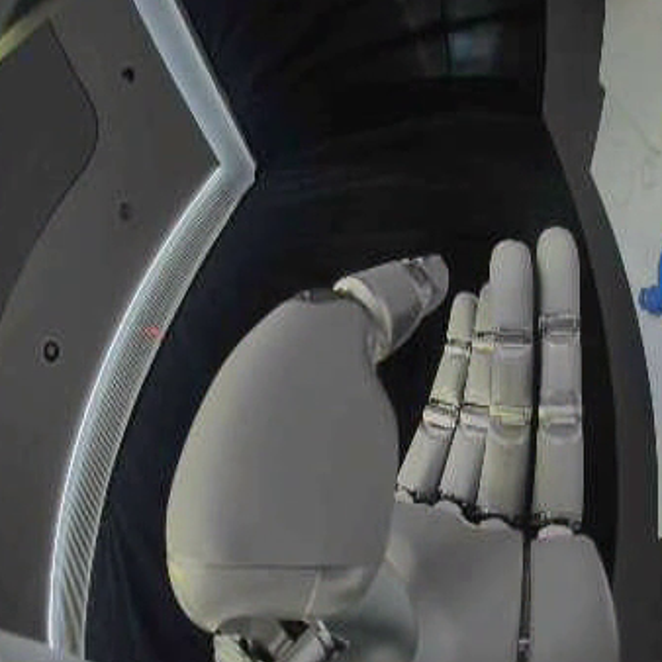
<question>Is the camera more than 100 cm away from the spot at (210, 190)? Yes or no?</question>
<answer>Yes</answer>
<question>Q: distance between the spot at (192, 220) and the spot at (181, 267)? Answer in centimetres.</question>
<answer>My estimate is 26.2 cm.</answer>
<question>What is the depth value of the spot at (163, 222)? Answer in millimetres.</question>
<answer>Roughly 1563 mm from the viewpoint.</answer>
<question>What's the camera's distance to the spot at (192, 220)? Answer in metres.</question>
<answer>Roughly 1.633 m from the viewpoint.</answer>
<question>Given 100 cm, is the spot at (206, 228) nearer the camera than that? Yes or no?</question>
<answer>No</answer>
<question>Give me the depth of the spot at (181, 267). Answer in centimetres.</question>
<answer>158.8 cm or so.</answer>
